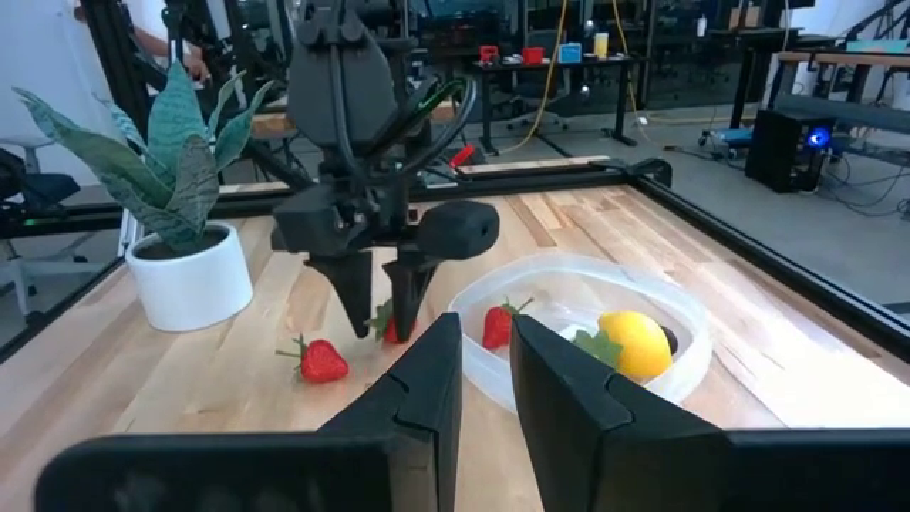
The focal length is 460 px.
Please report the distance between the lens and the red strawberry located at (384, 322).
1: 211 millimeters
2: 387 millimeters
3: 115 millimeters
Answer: 2
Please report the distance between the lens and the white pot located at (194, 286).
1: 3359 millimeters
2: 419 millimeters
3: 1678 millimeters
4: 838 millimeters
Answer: 2
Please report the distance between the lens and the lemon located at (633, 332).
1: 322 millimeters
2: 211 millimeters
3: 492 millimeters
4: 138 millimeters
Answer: 1
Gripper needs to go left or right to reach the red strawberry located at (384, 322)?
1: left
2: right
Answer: 1
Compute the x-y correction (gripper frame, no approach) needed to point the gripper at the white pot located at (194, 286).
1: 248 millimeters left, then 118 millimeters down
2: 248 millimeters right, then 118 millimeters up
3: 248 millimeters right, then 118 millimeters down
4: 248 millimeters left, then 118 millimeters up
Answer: 1
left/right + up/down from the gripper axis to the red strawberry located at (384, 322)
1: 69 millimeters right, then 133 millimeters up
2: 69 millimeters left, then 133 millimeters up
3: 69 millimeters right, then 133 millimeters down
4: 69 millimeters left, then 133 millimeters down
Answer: 4
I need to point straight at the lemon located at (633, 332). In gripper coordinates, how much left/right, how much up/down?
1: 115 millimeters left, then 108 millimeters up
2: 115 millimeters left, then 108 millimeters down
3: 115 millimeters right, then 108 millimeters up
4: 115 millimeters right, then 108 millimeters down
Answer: 4
